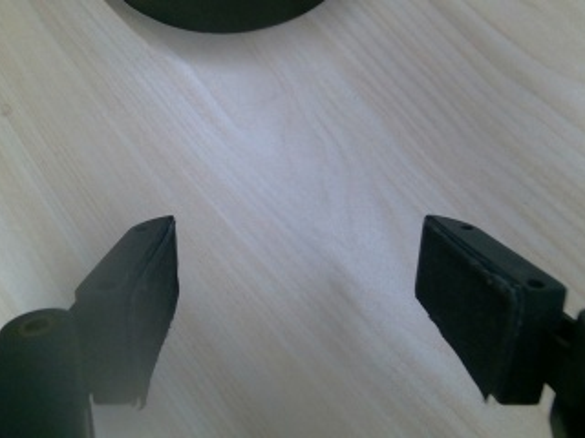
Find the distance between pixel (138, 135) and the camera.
17.6 cm

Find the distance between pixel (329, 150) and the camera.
17.7 cm

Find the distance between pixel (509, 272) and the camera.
7.5 cm

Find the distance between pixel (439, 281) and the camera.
9.4 cm

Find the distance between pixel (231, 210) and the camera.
17.0 cm

